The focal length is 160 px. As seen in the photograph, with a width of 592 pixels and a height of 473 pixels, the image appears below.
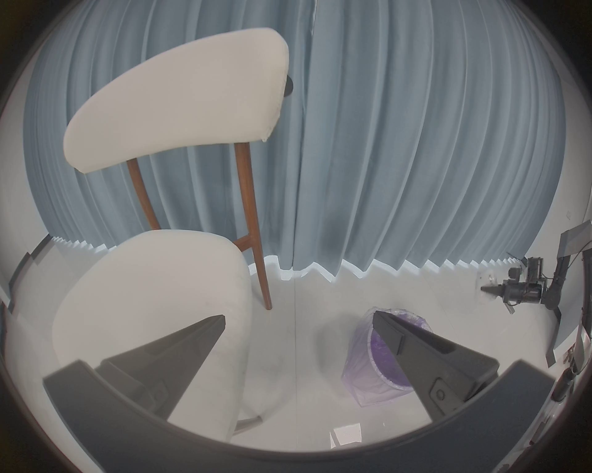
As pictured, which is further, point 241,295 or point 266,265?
point 266,265

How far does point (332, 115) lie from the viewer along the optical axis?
0.446 metres

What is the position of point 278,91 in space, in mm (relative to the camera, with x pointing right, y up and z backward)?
(-17, 144, -125)

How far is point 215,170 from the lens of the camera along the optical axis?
516 mm

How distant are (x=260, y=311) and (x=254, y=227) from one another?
1.387 ft

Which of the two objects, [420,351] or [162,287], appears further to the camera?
[162,287]

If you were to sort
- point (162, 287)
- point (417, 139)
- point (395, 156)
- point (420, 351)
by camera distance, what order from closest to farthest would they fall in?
point (420, 351) → point (162, 287) → point (417, 139) → point (395, 156)

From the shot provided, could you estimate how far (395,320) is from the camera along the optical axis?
0.241 feet

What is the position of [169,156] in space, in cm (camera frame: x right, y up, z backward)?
(-46.9, 29.9, -46.0)

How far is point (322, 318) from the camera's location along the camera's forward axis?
62.0 cm

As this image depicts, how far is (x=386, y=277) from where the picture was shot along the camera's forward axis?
2.666 ft

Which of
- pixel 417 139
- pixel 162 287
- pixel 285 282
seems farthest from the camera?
pixel 285 282

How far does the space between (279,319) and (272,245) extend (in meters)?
0.356

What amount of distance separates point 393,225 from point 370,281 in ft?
1.050

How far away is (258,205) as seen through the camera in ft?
2.040

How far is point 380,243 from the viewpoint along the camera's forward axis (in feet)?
2.314

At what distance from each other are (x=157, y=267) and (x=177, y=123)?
0.248 meters

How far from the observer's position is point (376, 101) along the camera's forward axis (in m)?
0.357

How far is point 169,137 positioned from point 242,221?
1.416 feet

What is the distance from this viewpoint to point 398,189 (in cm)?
54.2

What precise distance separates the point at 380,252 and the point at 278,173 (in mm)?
694

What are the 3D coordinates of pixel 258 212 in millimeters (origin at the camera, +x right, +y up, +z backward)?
(-151, 101, -642)

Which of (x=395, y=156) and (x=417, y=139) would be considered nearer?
(x=417, y=139)
